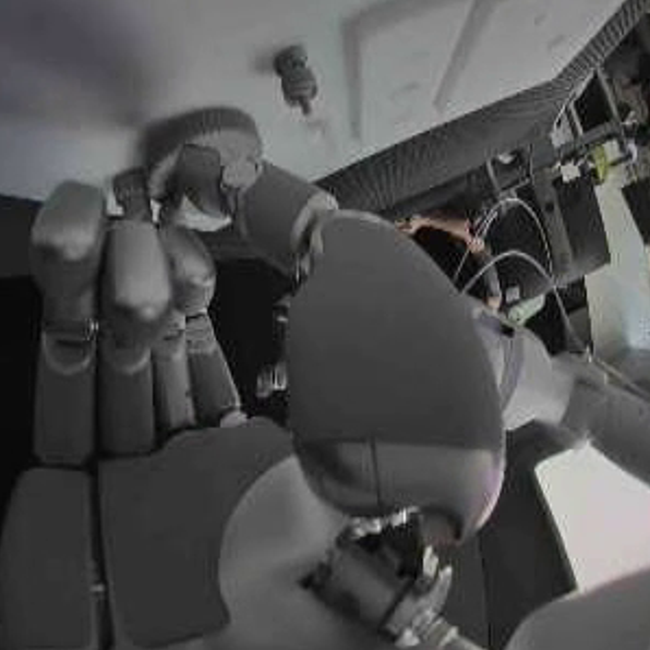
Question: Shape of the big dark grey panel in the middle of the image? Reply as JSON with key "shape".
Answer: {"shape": "rounded oval"}

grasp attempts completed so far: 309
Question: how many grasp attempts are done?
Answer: 309 grasp attempts have been completed so far.

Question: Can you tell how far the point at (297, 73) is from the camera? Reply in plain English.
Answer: 0.090 m from the camera.

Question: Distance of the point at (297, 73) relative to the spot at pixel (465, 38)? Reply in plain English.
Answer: It comes to 0.096 m.

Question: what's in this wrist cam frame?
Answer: A grey humanoid robot hand with its fingers curled fills most of the view, near a pale surface, with cables and equipment in the background.

